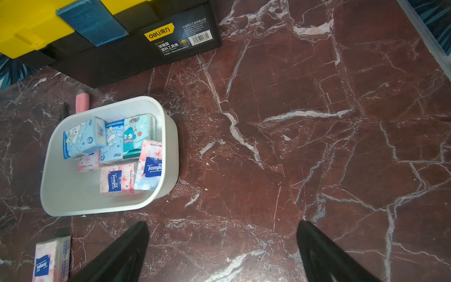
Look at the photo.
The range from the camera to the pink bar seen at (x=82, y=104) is 371 millimeters.
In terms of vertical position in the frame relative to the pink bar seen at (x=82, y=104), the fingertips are further down.
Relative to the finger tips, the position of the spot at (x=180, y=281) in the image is lower.
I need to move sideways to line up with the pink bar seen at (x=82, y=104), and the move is 329 millimeters to the left.
